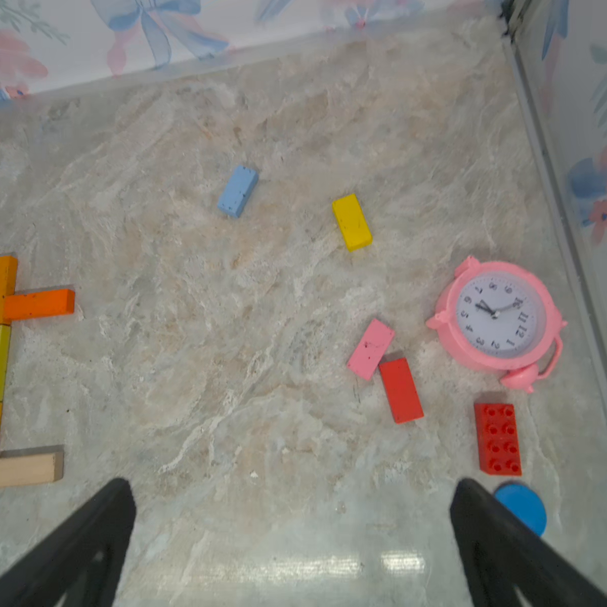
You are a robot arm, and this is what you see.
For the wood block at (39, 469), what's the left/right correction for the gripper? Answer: Left 12 inches.
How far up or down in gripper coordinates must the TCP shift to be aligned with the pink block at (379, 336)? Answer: Down 5 inches.
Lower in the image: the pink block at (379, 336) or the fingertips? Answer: The fingertips.
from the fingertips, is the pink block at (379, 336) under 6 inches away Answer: No.
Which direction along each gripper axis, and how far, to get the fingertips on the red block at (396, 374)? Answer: Right 4 inches / down 6 inches / forward 9 inches.
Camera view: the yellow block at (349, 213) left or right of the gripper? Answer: Right.
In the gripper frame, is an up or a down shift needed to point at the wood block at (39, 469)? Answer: Down.
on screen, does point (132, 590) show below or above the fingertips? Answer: Below.
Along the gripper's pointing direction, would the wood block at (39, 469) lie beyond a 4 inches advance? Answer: Yes.
